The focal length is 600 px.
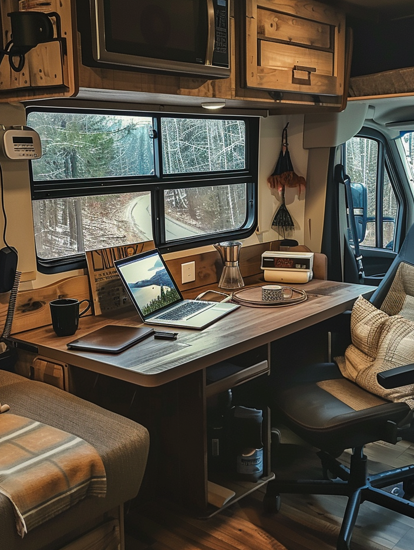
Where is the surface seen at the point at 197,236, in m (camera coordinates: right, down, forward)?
(-0.05, -0.20, 3.14)

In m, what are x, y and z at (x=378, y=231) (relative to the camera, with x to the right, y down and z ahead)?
(1.16, -0.29, 4.04)

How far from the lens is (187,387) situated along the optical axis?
229 cm

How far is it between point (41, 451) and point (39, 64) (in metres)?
1.19

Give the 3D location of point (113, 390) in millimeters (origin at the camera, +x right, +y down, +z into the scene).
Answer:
(-373, 463, 2411)

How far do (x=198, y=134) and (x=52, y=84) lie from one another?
4.14 feet

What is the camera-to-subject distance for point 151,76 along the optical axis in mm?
2122

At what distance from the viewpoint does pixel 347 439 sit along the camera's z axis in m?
2.11

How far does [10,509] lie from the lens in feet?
4.92

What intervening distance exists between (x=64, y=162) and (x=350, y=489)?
1.75m

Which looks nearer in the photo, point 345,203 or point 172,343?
point 172,343

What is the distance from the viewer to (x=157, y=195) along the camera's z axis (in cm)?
286

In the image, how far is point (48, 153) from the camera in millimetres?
2444

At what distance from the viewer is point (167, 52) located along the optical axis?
81.4 inches

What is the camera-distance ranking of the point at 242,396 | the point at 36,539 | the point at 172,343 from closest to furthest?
the point at 36,539 < the point at 172,343 < the point at 242,396

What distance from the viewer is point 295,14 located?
2.65m

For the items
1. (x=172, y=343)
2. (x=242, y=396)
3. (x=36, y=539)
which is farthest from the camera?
(x=242, y=396)

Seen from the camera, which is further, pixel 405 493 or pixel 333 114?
pixel 333 114

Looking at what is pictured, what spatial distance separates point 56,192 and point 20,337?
603 mm

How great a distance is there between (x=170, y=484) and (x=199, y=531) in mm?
246

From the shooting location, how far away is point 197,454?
2.33m

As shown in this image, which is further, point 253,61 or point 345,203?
point 345,203

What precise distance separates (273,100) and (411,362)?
129cm
